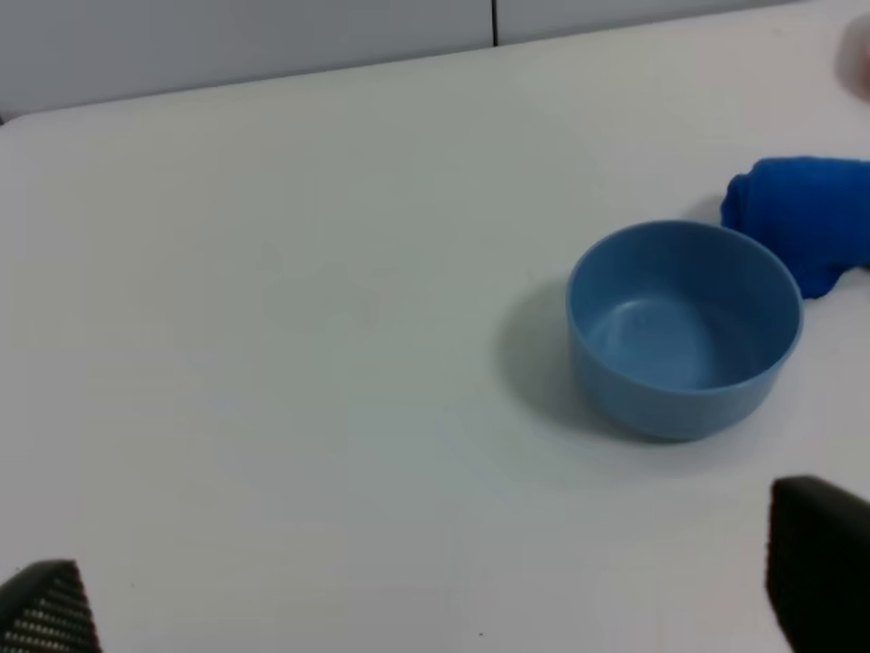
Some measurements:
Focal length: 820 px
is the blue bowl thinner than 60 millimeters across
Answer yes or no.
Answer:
no
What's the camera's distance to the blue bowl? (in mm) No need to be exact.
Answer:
460
